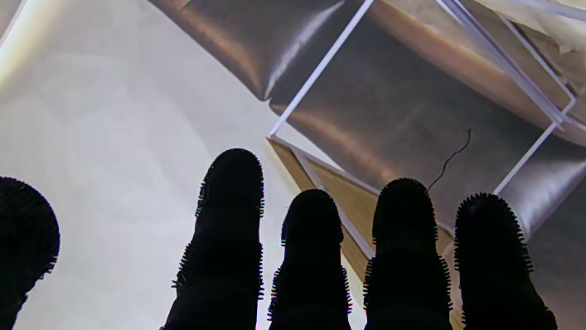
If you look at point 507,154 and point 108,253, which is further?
point 108,253

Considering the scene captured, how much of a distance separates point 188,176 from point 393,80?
34.0cm

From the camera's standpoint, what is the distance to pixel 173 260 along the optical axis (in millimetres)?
693

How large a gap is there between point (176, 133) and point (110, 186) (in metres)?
0.15

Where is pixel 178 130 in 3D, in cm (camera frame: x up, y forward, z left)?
(5.6, 73.1, 18.2)

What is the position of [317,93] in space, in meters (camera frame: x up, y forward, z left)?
(0.101, 0.631, -0.036)

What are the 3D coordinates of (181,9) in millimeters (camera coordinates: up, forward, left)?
(271, 780, 194)

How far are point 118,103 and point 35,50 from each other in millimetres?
301

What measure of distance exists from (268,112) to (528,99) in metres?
0.34

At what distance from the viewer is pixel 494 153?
0.52 meters

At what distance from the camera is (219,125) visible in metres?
0.70

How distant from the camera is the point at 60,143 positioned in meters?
0.86

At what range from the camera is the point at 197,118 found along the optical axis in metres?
0.72

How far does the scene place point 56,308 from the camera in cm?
79.4

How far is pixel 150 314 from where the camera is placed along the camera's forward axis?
69.9 cm

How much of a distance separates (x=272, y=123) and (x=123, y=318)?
37.6 cm

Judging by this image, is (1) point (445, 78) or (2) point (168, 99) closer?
(1) point (445, 78)

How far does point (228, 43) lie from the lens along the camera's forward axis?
718 millimetres

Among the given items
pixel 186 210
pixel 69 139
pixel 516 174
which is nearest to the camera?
pixel 516 174

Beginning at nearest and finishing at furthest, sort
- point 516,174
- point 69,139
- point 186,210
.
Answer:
1. point 516,174
2. point 186,210
3. point 69,139

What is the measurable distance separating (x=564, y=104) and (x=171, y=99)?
0.57 m

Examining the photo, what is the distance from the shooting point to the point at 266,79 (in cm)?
67.2

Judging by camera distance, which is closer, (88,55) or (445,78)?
(445,78)
